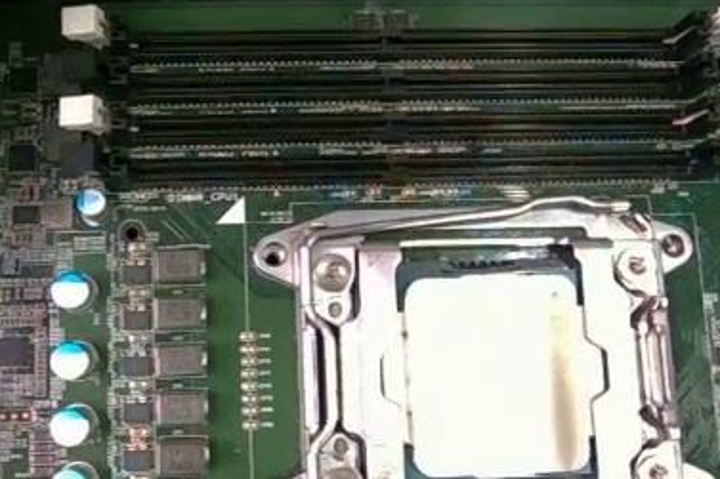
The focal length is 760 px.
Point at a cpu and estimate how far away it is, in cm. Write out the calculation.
Position in the image: (501, 371)
Endpoints: (498, 271), (507, 477)
Apparent span = sqrt((507 - 498)^2 + (477 - 271)^2) = 206 px
Real span ≈ 4.4 cm
Depth = focal length * real span / apparent span = 760 * 4.4 / 206 = 16.2 cm
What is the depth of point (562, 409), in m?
0.17
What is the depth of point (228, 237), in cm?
17.5
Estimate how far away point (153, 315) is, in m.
0.17
